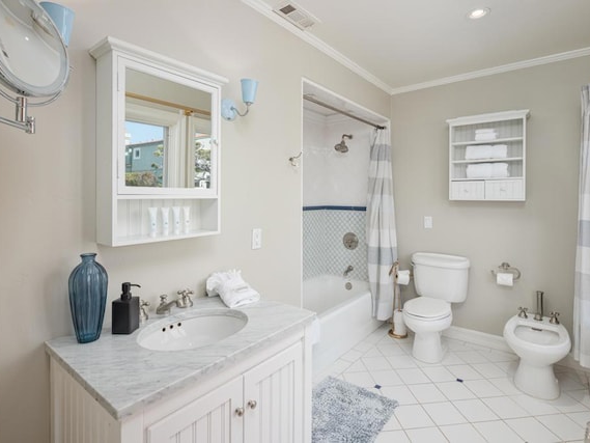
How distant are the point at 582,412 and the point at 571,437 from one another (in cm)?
35

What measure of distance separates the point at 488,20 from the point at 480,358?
259 centimetres

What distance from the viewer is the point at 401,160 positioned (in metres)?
3.49

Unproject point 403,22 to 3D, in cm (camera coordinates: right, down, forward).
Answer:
(72, -131, 219)

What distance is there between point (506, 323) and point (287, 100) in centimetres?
254

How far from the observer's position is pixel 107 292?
1.33m

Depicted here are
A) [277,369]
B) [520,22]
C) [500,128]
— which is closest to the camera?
[277,369]

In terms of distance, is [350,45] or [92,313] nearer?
[92,313]

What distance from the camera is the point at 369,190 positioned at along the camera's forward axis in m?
3.35

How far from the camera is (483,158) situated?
2.84 metres

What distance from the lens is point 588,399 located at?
2.25 m

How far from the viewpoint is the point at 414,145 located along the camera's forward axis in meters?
3.40

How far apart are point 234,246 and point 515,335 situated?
86.1 inches

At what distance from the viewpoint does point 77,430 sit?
108 centimetres

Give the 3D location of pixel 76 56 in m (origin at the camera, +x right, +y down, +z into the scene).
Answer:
(-0.82, -0.62, 1.27)

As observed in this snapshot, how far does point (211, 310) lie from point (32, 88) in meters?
1.06

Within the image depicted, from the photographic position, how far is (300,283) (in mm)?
2355

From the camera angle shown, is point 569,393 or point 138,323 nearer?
point 138,323

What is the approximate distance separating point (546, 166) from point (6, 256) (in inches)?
138

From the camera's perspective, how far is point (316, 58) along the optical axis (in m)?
2.46

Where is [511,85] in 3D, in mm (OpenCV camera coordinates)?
(1885, -1181, 2877)

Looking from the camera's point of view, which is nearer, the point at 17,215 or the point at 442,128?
the point at 17,215

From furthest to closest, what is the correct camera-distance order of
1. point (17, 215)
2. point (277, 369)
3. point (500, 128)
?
1. point (500, 128)
2. point (277, 369)
3. point (17, 215)
